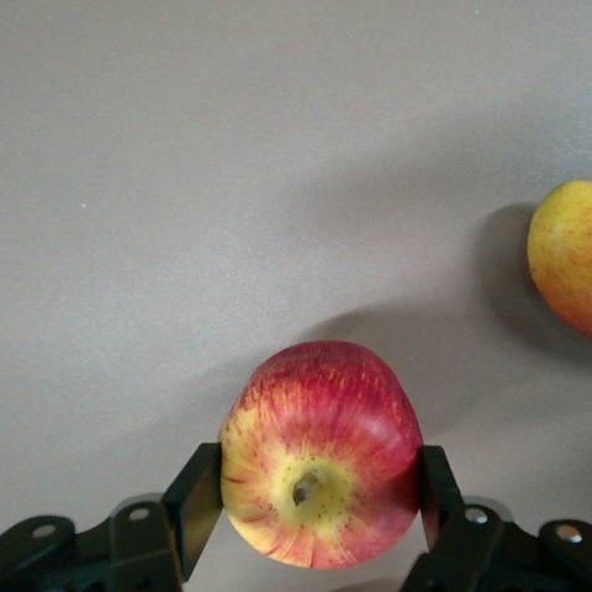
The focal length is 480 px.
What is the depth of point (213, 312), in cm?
23.0
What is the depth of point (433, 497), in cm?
13.0
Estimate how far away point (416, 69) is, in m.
0.21
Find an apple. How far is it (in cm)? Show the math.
Position in the image: (320, 437)
Edge pixels: (321, 341), (321, 567)
Span in pixels = 567 − 341 = 226 px
True span ≈ 7.3 cm
Depth = focal length × true span ÷ span in pixels = 480 × 7.3 ÷ 226 = 15.5 cm
